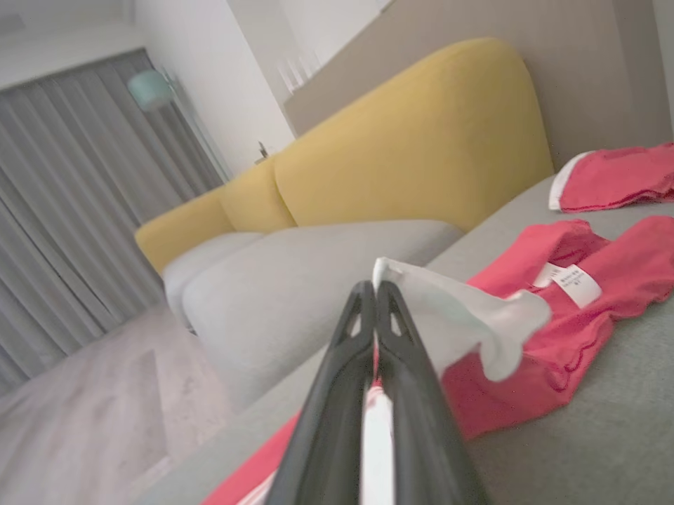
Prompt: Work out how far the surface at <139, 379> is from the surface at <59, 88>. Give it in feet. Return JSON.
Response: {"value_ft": 8.7}

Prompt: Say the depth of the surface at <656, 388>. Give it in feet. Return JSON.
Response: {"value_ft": 0.6}

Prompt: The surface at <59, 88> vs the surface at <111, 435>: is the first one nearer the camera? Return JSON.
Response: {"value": false}

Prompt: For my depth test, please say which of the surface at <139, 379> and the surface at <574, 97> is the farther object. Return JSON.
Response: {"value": "surface at <139, 379>"}

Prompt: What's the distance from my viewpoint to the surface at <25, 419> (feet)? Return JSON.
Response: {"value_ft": 6.6}

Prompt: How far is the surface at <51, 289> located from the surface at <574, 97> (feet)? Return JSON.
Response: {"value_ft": 12.1}

